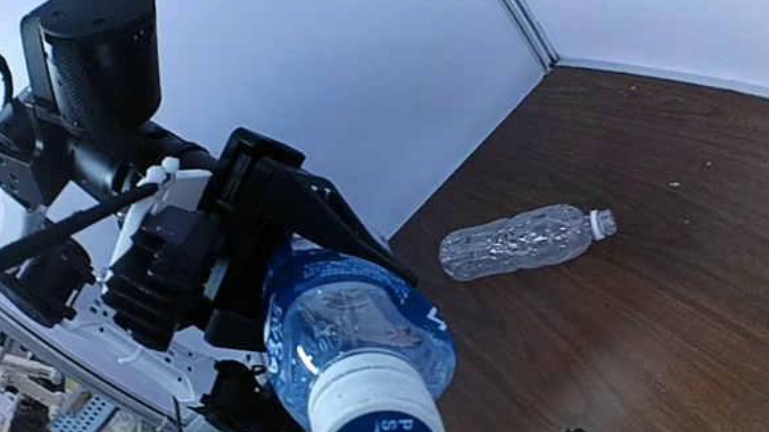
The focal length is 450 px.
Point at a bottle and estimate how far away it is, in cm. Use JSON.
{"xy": [550, 236], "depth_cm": 45.9}
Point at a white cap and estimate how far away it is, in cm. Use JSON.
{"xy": [377, 426], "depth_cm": 8.4}
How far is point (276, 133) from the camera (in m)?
0.66
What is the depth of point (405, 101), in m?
0.72
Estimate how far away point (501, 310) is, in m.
0.49
